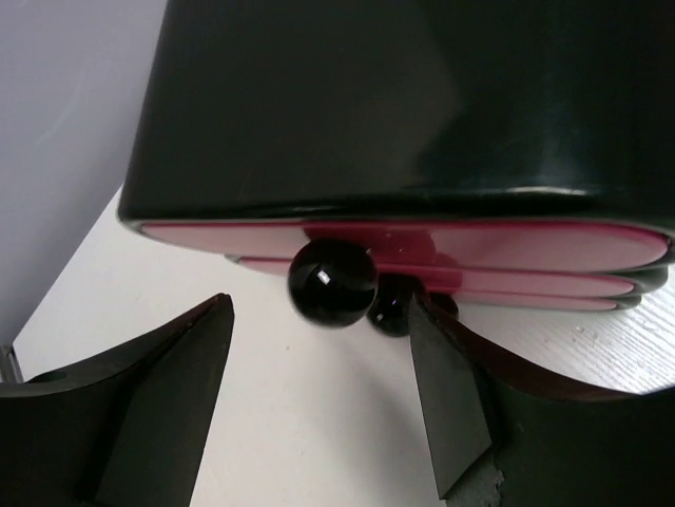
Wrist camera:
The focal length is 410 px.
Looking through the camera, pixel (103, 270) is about 18 inches away.
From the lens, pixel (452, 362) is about 4 inches away.
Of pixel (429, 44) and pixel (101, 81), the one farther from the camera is pixel (101, 81).
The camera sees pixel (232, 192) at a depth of 5 inches.
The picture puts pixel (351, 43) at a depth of 5 inches.
